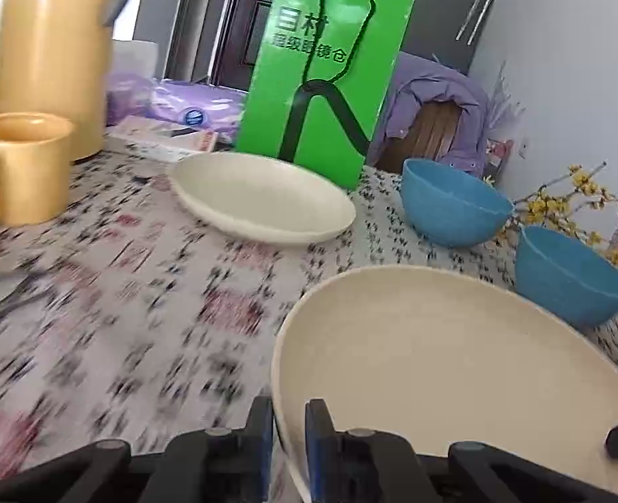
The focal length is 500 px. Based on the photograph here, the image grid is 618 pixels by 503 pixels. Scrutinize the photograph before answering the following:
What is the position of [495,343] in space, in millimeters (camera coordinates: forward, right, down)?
(236, 95, 45)

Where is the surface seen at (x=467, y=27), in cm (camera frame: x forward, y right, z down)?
(290.0, 103.5, -147.0)

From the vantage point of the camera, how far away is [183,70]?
3.970 metres

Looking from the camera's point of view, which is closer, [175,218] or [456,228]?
[175,218]

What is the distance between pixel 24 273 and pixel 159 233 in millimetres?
138

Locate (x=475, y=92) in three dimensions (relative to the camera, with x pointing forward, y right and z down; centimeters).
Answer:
(125.9, 45.4, -43.7)

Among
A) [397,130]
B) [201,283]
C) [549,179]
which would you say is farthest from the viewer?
[549,179]

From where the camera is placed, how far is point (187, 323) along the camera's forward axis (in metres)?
0.338

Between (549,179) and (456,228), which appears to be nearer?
(456,228)

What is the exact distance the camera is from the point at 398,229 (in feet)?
1.959

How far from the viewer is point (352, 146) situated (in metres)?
0.656

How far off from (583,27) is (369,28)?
5.305ft

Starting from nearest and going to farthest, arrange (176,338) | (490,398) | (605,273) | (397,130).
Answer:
(490,398) → (176,338) → (605,273) → (397,130)

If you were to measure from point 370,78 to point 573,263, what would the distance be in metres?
0.346

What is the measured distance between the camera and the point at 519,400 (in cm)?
21.9

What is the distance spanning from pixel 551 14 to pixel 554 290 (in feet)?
6.922

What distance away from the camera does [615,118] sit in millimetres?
1386

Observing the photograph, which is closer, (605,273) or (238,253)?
(238,253)

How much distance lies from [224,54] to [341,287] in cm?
499.7

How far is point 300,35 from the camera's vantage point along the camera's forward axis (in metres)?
0.598

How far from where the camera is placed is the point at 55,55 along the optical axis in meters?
0.446

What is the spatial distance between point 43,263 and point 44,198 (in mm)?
74

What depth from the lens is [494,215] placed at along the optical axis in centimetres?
54.4
